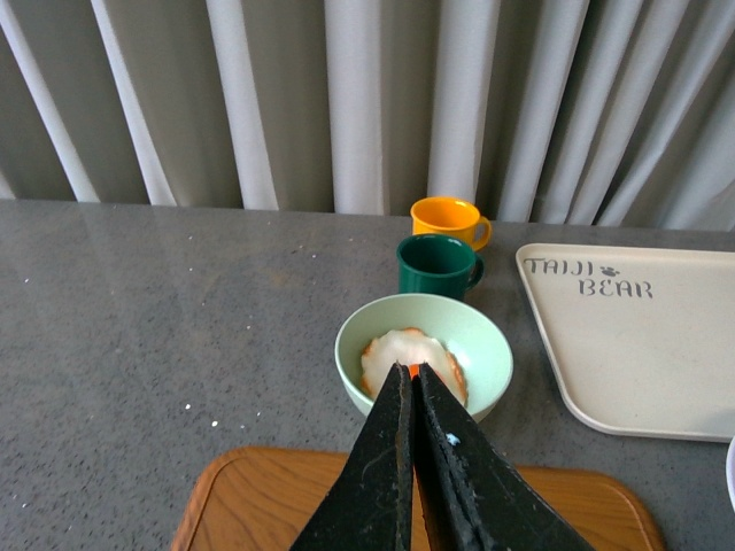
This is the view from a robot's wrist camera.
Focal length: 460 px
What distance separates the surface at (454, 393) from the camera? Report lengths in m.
0.349 meters
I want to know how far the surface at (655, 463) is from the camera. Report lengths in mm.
317 millimeters
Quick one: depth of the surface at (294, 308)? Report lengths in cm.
46.0 centimeters
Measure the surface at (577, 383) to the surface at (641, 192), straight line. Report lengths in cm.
33.8 centimeters
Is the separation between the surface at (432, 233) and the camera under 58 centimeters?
yes
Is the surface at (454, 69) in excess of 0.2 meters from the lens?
yes
